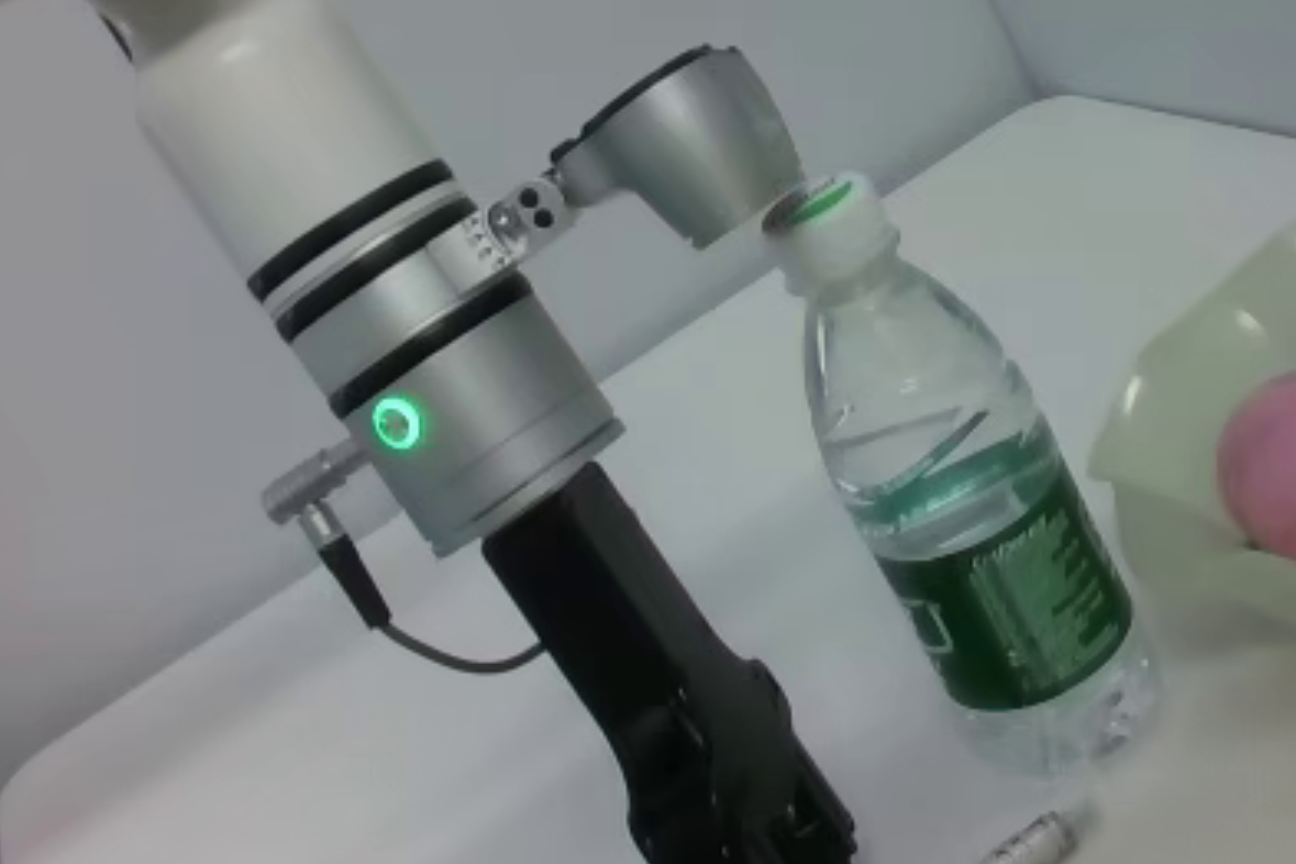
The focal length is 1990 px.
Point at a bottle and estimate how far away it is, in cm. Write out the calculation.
Location: (941, 453)
Opposite edges: (806, 185), (1093, 758)
Size in the image = √((1093 - 806)² + (758 - 185)²) = 641 px
True size ≈ 17.9 cm
Distance from the camera = focal length × true size / size in the image = 1990 × 17.9 / 641 = 55.6 cm
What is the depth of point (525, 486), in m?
0.457
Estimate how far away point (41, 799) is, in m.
0.836
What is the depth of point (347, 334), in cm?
45.5
